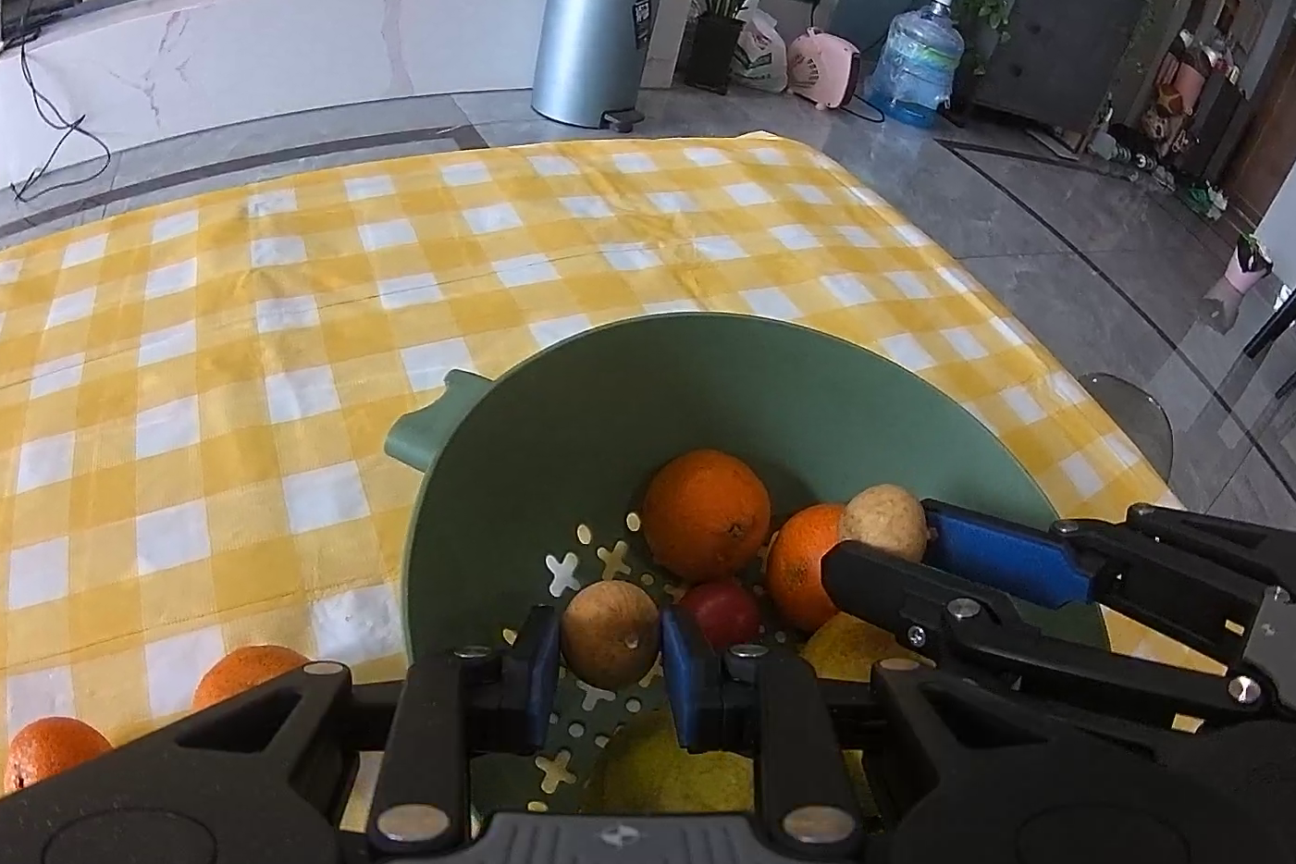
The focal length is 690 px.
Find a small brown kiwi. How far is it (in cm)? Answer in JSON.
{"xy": [612, 644], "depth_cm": 14.2}
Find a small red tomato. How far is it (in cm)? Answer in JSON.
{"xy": [725, 610], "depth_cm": 21.8}
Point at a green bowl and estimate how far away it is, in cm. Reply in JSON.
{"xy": [540, 461], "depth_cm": 20.7}
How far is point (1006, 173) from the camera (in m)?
2.021
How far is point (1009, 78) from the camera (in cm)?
213.0
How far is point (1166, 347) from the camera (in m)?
1.484
